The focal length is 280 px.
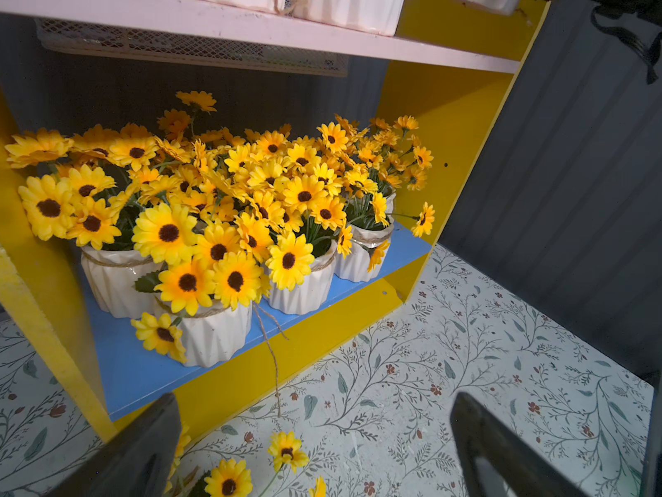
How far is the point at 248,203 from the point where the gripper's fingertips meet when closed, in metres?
0.168

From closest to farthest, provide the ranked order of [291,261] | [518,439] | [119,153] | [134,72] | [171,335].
[518,439] < [171,335] < [291,261] < [119,153] < [134,72]

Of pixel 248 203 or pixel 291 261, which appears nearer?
pixel 291 261

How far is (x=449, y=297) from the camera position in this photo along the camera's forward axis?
2.082 ft

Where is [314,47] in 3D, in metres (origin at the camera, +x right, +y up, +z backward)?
(-0.010, 0.113, -0.167)

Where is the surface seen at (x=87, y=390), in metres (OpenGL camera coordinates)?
(-0.175, -0.095, -0.189)

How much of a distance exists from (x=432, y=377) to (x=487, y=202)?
47.7cm

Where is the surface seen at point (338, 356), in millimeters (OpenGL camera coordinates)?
(11, -167, -464)

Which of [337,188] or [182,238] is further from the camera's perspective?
[337,188]

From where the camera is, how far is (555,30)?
0.574 meters

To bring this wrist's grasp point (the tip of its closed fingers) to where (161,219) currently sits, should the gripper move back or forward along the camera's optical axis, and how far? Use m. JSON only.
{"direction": "forward", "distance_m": 0.074}

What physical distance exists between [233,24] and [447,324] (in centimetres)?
57.3

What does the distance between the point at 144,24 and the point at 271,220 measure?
5.61 inches

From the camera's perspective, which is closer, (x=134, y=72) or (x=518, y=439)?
(x=518, y=439)

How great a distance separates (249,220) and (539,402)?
551mm

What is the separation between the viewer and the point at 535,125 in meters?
0.635

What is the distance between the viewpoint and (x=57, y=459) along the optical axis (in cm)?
29.1

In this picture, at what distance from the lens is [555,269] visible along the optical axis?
0.681 m

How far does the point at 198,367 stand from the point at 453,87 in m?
0.471

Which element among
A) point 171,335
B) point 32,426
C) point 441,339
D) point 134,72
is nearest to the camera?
point 171,335

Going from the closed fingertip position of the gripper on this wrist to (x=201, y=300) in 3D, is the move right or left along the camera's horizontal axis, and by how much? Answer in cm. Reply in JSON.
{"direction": "left", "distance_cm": 7.9}

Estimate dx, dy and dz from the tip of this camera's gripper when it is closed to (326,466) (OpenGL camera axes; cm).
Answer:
(0.0, -20.2, -25.1)

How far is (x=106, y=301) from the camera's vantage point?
0.263 m

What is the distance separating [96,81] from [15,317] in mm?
362

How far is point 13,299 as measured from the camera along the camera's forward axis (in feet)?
0.429

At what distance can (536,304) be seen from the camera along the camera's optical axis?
73.3cm

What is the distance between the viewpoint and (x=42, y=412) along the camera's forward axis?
317mm
